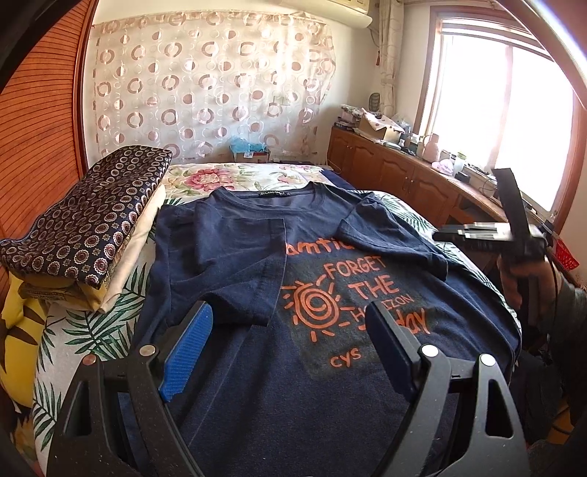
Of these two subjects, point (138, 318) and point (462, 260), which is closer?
point (138, 318)

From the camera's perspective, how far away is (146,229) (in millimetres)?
271

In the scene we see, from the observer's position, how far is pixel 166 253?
0.798 ft

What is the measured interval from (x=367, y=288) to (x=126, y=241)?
28.8 cm

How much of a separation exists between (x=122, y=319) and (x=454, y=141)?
214.8cm

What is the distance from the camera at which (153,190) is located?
0.275 metres

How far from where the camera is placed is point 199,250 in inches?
9.83

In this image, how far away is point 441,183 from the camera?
114.0 centimetres

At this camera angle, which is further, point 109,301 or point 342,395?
point 109,301

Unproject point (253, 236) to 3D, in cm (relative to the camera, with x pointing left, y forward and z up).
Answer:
(4.5, 30.1, 1.4)

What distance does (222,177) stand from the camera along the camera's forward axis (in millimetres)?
1157

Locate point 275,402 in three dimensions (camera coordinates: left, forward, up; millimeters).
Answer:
(9, 143, -117)

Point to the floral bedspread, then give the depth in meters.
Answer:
[239, 176], 1.190 meters

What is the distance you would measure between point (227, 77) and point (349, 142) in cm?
123.9

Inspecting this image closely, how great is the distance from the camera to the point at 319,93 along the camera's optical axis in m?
1.782

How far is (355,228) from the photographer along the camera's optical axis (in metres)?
0.363

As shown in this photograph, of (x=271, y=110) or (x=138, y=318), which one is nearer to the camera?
(x=138, y=318)

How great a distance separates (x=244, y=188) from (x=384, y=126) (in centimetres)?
129.1
